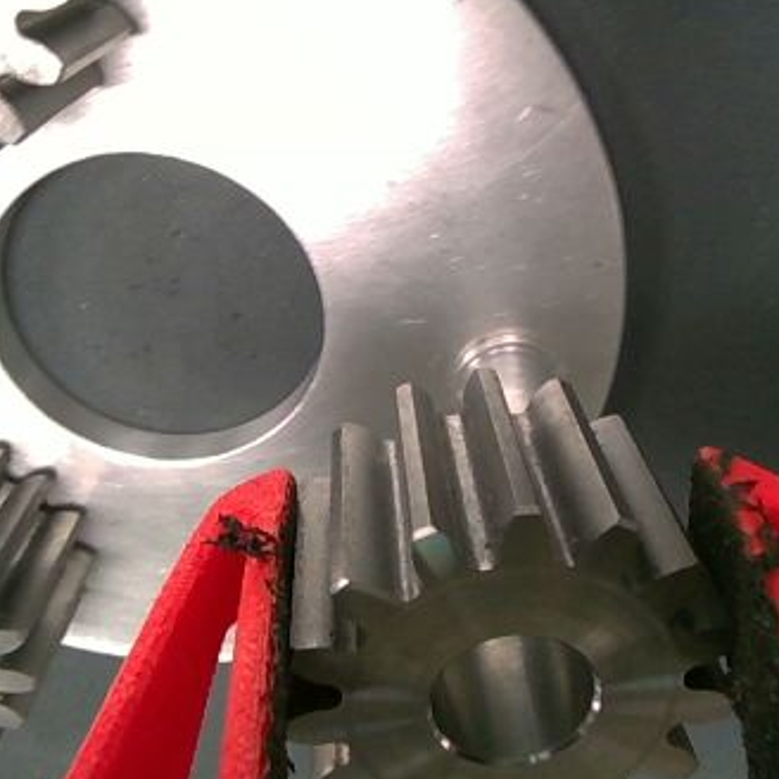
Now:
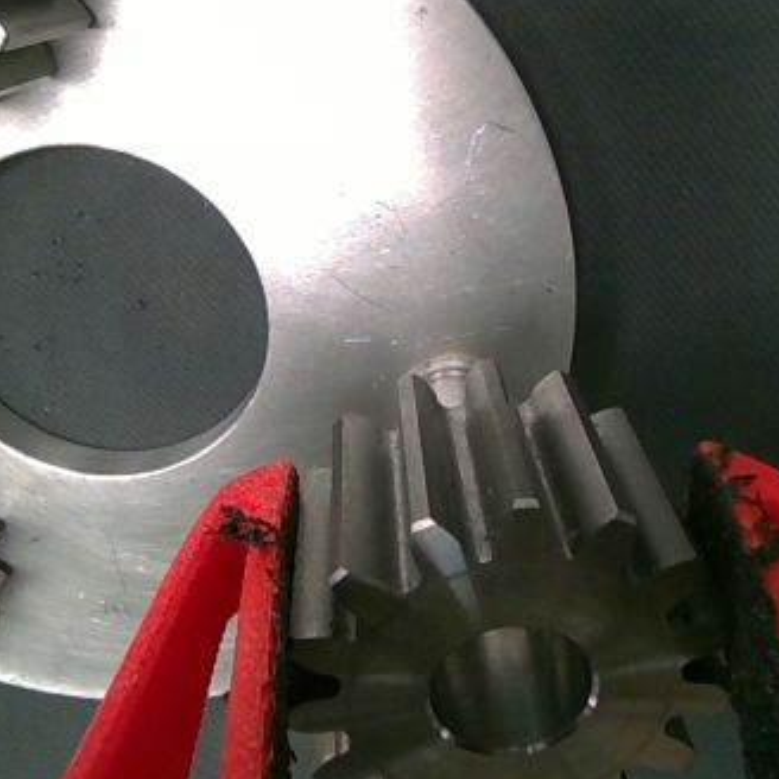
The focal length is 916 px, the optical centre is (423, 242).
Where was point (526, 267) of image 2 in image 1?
[575, 243]
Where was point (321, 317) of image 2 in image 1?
[376, 301]
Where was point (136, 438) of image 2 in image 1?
[203, 422]
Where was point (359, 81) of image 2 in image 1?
[402, 73]
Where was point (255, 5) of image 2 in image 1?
[293, 4]
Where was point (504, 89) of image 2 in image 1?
[546, 70]
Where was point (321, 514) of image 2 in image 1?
on the gripper
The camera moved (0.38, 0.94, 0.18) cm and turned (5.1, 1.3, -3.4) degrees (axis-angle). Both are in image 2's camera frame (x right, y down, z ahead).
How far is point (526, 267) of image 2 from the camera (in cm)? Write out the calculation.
Match in image 1: (575, 243)
Lens distortion: small
Corrected for the turn = (575, 243) rotated by (-5.1, -1.3, 3.4) degrees = (552, 333)
Parallax in y = 333 - 267 = 66 px
Pixels from centre = 333 - 242 = 91 px
Depth = (focal length * move down - pixels from centre * move ahead) / parallax = (916 * 0.94 - 91 * 0.18) / 66 = (861.04 - 16.38) / 66 = 844.66 / 66 = 12.8 cm
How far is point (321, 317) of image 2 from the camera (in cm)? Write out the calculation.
Match in image 1: (376, 301)
Lens distortion: small
Corrected for the turn = (376, 301) rotated by (-5.1, -1.3, 3.4) degrees = (349, 380)
Parallax in y = 380 - 317 = 63 px
Pixels from centre = 380 - 242 = 138 px
Depth = (focal length * move down - pixels from centre * move ahead) / parallax = (916 * 0.94 - 138 * 0.18) / 63 = (861.04 - 24.84) / 63 = 836.2 / 63 = 13.3 cm
